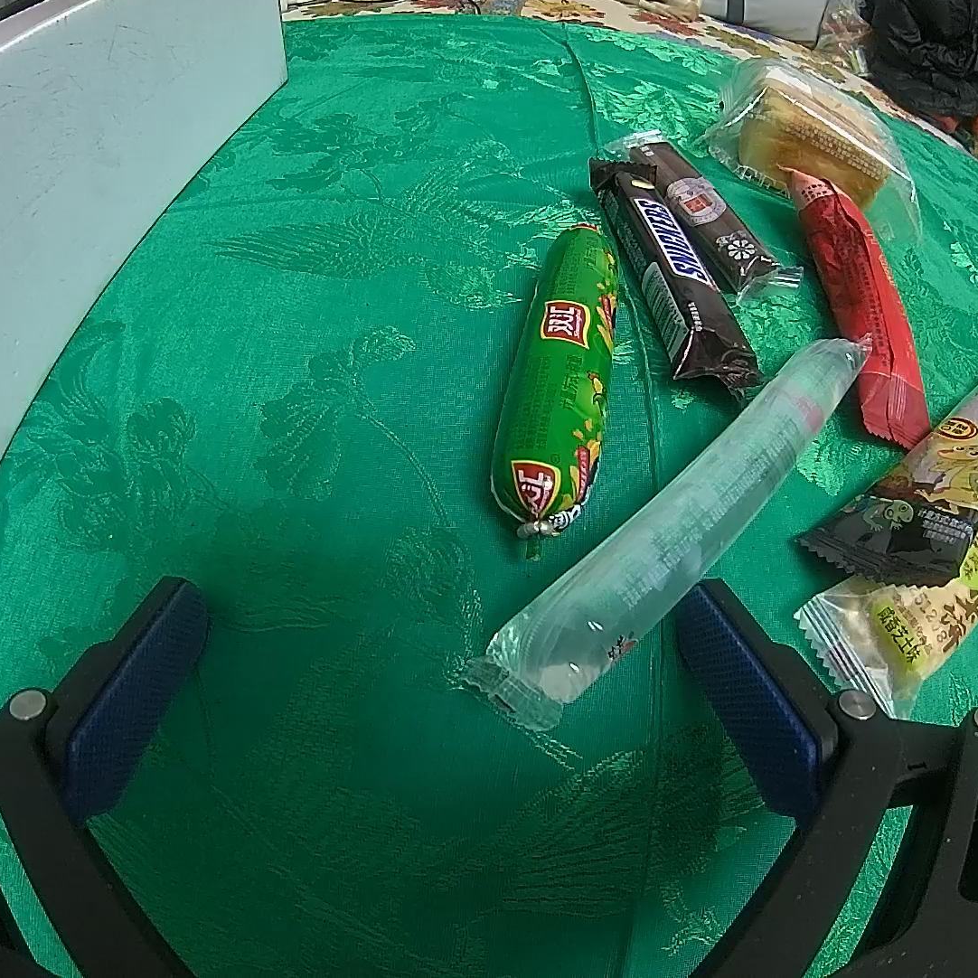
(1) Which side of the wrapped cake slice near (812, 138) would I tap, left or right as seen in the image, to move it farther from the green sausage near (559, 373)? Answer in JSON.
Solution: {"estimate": "left"}
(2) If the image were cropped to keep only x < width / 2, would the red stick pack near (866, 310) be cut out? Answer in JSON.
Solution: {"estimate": "yes"}
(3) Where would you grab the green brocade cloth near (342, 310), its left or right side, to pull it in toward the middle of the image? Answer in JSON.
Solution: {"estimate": "right"}
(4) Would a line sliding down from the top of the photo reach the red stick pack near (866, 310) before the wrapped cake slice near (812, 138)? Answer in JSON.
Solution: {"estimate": "no"}
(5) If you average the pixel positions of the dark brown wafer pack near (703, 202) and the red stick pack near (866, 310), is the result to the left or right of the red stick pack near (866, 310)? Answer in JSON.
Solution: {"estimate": "left"}
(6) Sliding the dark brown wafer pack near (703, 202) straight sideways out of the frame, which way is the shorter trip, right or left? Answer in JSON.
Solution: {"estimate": "right"}
